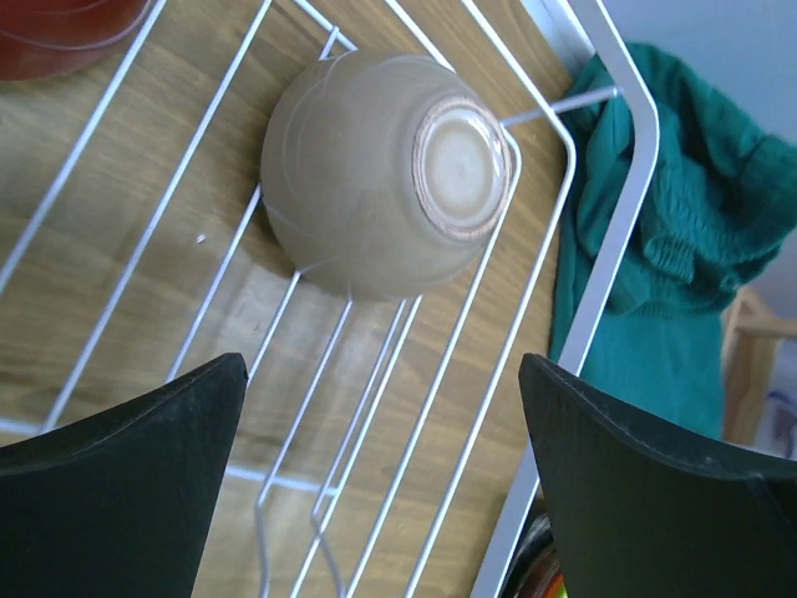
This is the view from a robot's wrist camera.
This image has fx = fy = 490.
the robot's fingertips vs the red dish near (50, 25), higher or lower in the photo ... lower
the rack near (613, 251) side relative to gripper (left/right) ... right
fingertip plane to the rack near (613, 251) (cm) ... 7.1
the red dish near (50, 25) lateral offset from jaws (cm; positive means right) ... -9.2
